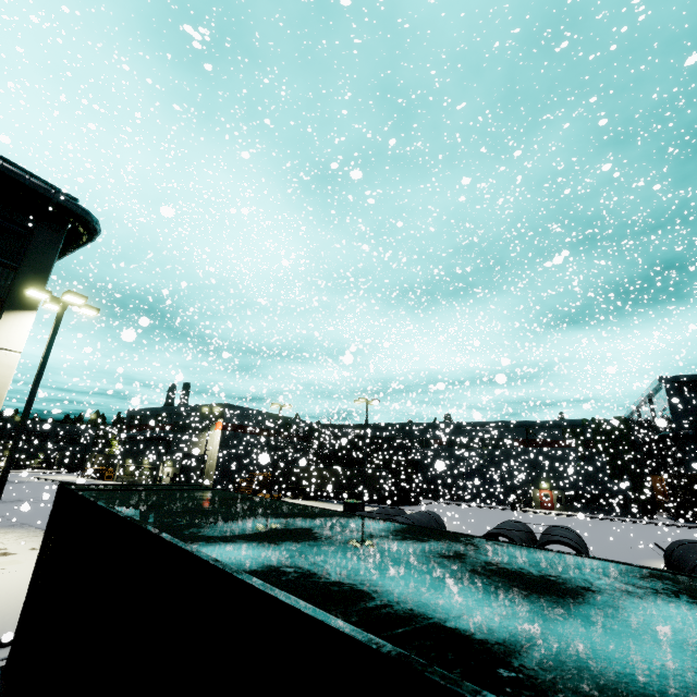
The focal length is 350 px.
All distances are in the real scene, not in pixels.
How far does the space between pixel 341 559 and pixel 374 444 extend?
44.9 meters

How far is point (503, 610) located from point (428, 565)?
1.88 ft

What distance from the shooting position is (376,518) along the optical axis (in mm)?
3277

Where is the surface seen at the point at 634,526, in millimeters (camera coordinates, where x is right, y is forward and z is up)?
(27839, 33938, -17340)

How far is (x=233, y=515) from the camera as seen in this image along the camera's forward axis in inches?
119

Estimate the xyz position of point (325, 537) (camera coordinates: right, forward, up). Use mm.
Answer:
(-155, 2307, -1251)

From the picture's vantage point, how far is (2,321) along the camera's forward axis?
1345cm

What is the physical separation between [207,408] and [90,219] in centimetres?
3025

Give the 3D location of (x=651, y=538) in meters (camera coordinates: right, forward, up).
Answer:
(23.63, 27.16, -14.81)

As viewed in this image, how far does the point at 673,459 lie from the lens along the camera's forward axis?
42.9 metres

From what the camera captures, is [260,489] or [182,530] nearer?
[182,530]

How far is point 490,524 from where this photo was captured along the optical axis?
99.1 ft

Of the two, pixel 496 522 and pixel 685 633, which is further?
pixel 496 522

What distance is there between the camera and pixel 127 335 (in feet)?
15.0

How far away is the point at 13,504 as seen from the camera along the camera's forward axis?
27.0 metres

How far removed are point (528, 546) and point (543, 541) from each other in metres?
4.13

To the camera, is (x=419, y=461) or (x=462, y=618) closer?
(x=462, y=618)

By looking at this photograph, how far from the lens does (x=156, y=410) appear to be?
5259cm

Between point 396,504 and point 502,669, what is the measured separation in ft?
143

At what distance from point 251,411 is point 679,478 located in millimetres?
53370

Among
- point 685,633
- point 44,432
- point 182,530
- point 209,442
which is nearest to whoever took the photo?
point 685,633

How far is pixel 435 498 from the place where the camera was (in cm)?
4975

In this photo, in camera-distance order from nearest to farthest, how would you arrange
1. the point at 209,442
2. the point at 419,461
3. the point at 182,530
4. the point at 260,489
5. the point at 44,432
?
the point at 182,530, the point at 260,489, the point at 209,442, the point at 419,461, the point at 44,432
